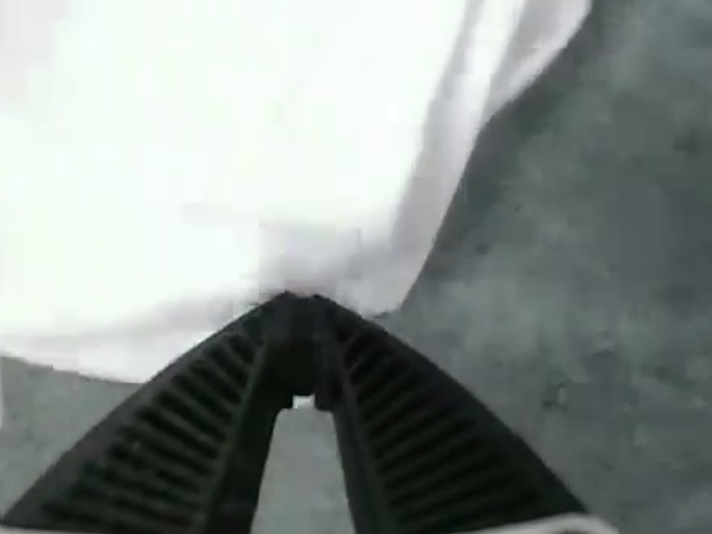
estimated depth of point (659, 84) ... 0.12 meters
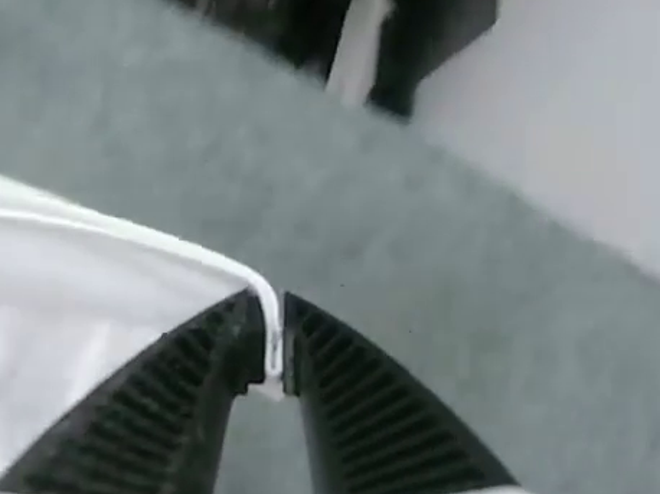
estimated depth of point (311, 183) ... 0.34 meters
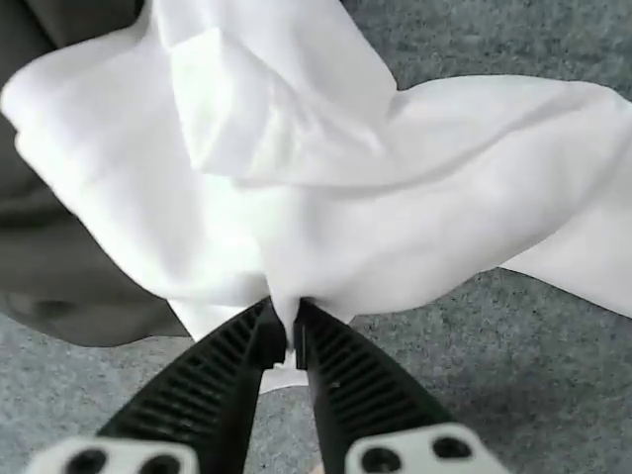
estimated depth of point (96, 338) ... 0.21 meters
